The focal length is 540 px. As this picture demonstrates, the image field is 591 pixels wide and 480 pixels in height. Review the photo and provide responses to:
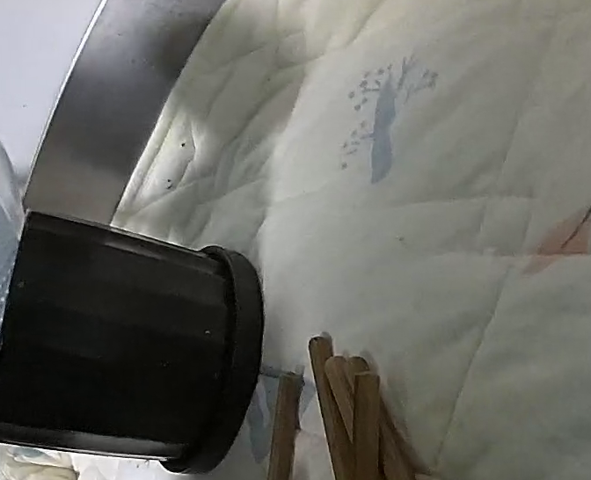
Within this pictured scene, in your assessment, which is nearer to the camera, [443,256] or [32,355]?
[443,256]

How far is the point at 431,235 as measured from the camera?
161mm

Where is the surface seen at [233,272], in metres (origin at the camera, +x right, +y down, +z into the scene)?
(-0.028, 0.014, 0.246)

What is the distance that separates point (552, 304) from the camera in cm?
11.7

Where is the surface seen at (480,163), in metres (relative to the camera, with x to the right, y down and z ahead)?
(0.053, -0.025, 0.153)

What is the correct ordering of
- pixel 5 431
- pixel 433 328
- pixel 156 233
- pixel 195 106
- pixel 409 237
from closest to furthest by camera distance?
pixel 433 328 → pixel 409 237 → pixel 5 431 → pixel 195 106 → pixel 156 233

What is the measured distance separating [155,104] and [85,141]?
4.7 centimetres

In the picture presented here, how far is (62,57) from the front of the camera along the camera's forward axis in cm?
29.7

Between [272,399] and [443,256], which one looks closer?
[443,256]

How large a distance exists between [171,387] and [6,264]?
85 mm

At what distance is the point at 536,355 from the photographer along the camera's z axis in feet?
0.382

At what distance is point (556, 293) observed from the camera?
11.8 cm

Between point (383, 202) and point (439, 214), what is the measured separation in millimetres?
29

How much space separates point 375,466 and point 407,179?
9.3 cm

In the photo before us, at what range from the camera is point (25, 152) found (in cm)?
32.9

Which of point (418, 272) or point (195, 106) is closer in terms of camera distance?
point (418, 272)

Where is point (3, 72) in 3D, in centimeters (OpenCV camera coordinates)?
(-18.2, -11.4, 29.0)

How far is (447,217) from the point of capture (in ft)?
0.517

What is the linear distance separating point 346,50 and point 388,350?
0.152 m

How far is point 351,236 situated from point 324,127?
6.6 centimetres

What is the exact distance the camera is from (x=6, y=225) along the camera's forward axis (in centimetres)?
19.0

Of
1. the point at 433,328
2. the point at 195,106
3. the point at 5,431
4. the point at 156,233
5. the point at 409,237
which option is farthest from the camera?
the point at 156,233

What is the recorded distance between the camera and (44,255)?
196mm
